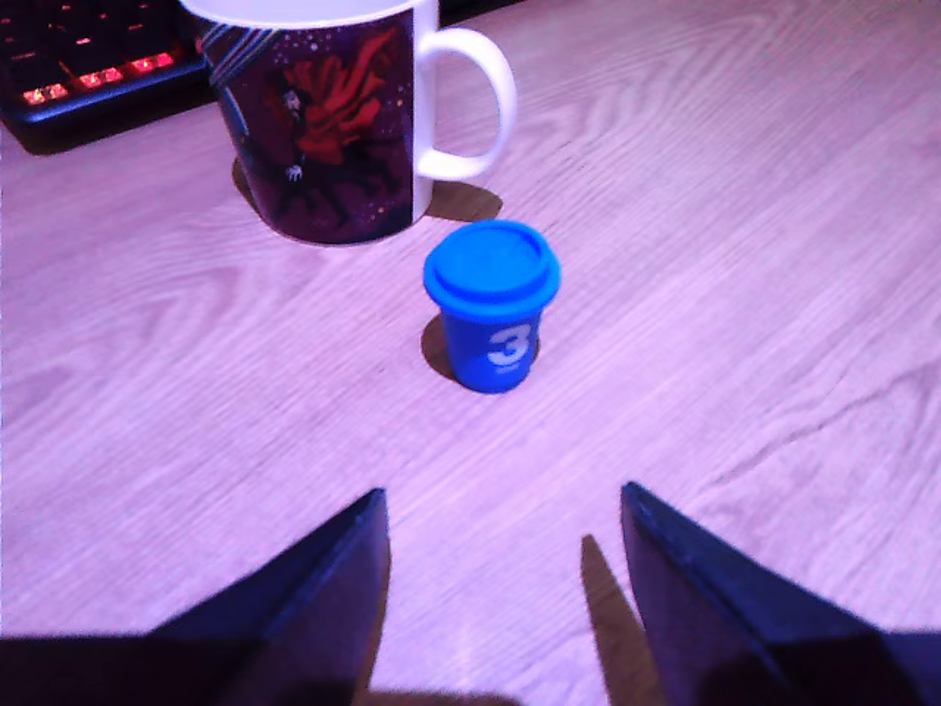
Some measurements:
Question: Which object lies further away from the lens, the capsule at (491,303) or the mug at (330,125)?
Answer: The mug is the more distant one.

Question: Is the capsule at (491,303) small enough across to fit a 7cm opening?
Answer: Yes.

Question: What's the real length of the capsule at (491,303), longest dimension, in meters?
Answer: Approximately 0.047m.

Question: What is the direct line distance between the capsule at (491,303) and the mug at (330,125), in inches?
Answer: 3.5in

